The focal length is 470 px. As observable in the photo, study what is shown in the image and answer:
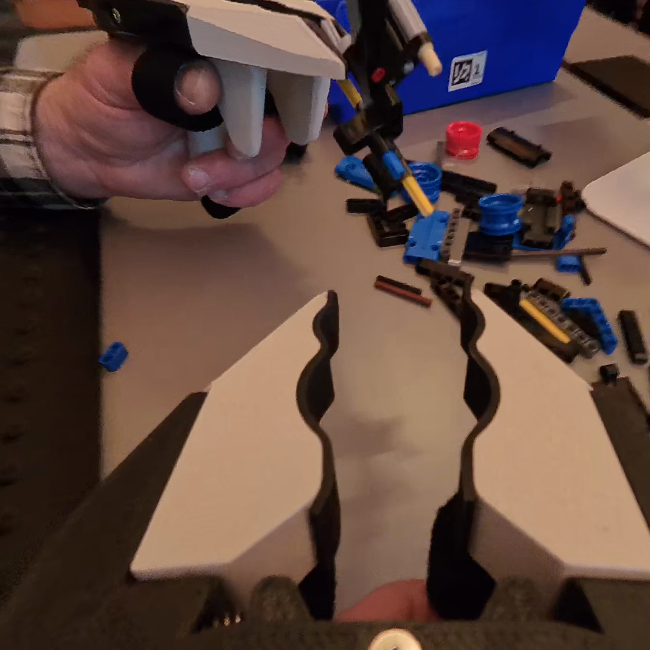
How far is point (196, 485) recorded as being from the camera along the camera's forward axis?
7.6cm

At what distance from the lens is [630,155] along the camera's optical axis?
386 mm

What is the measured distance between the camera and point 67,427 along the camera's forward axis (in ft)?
0.766

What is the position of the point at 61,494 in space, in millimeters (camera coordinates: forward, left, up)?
(209, 103, -70)

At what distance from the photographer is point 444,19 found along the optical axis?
396mm

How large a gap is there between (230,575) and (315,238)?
290 mm

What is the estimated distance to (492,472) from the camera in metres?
0.071

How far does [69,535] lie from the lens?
0.072 meters

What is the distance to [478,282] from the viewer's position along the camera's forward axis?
0.295m

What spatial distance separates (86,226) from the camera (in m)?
0.345

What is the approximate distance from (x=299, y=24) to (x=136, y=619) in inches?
7.40

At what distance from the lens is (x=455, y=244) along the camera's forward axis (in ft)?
1.022

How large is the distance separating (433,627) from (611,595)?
24mm

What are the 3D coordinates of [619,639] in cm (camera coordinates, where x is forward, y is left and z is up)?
(4.8, -3.5, -3.7)

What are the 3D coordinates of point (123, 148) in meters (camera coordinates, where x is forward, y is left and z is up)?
(0.277, 0.103, 0.094)
